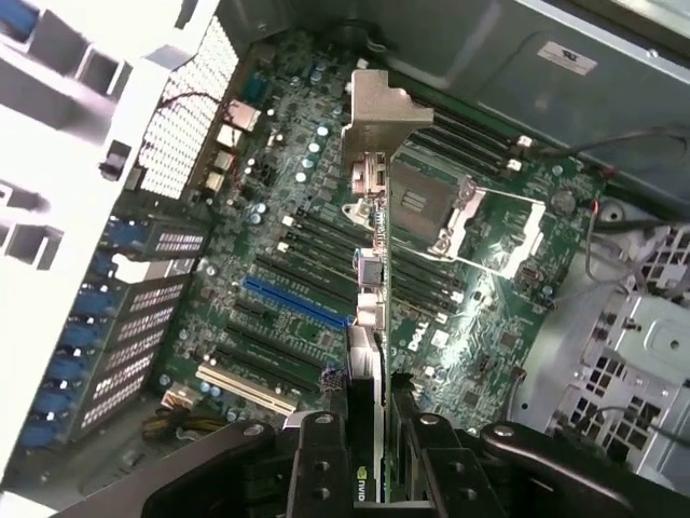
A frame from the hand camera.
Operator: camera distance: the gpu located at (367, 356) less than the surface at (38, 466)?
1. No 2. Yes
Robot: 2
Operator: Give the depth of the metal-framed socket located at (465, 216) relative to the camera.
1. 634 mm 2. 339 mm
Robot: 2
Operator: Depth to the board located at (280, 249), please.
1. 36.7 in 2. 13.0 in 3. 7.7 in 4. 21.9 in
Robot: 2
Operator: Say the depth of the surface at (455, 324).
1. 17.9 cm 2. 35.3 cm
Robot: 2
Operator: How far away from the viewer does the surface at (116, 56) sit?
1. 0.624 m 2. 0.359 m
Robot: 2
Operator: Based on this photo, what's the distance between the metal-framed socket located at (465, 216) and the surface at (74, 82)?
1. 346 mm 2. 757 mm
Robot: 1
